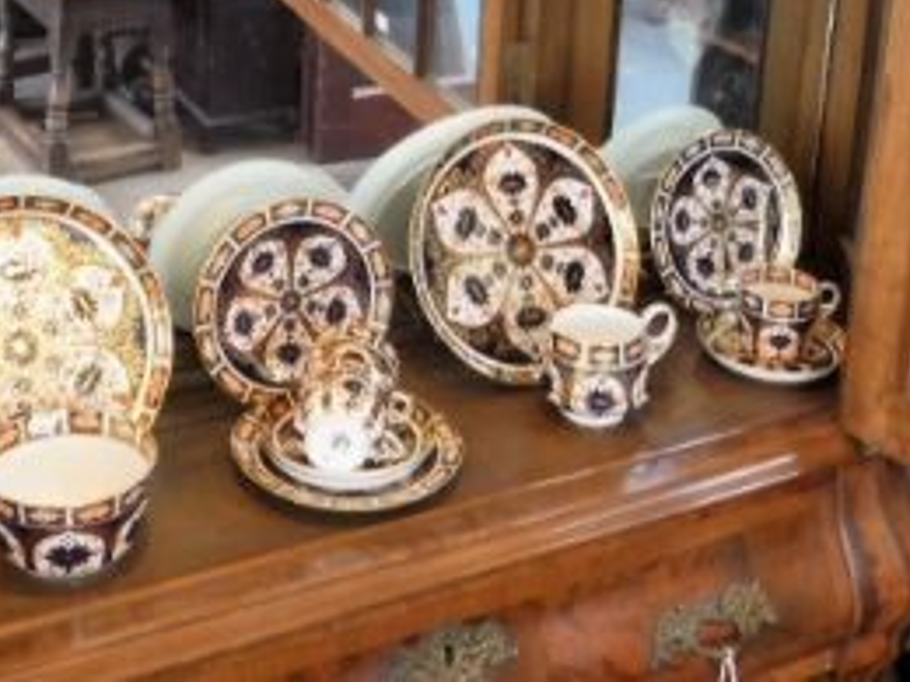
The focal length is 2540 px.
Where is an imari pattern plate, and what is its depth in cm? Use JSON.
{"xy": [12, 330], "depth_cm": 181.1}
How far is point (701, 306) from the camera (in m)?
2.017
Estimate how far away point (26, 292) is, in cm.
181.7
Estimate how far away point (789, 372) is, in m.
1.934
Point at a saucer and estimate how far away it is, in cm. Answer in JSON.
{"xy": [348, 501], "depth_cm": 176.5}
